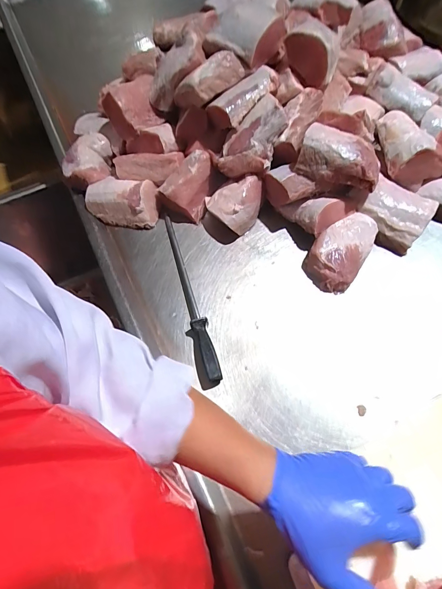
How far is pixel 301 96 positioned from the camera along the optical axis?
75.8 cm

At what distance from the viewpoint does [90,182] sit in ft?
2.437

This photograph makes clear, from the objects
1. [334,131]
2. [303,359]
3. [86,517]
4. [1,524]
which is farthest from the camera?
[334,131]

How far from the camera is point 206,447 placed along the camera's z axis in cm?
30.6

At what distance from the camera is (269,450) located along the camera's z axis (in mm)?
313

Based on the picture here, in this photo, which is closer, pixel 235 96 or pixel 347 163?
pixel 347 163

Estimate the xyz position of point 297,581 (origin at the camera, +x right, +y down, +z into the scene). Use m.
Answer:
(0.102, 0.384, 0.430)

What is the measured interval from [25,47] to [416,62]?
1163 millimetres

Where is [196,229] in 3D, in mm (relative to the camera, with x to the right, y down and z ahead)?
(-57, -152, 750)

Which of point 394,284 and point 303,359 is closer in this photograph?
point 303,359

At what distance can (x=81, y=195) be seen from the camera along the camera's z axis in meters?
0.779

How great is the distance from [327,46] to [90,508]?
3.055ft

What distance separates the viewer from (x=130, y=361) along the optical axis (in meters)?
0.330

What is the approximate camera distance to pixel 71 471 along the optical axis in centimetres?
19.8

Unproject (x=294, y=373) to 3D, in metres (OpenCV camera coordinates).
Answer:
(0.138, 0.147, 0.600)

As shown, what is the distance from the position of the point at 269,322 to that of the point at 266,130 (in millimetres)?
420

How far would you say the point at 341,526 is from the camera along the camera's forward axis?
280 millimetres

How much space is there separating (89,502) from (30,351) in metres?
0.109

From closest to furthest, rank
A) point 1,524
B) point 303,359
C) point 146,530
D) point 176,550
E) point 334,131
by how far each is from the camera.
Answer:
1. point 1,524
2. point 146,530
3. point 176,550
4. point 303,359
5. point 334,131

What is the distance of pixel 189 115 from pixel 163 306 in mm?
468

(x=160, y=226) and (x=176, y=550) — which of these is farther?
(x=160, y=226)

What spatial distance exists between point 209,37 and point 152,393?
0.886 metres

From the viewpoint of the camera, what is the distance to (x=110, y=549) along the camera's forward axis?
211 millimetres
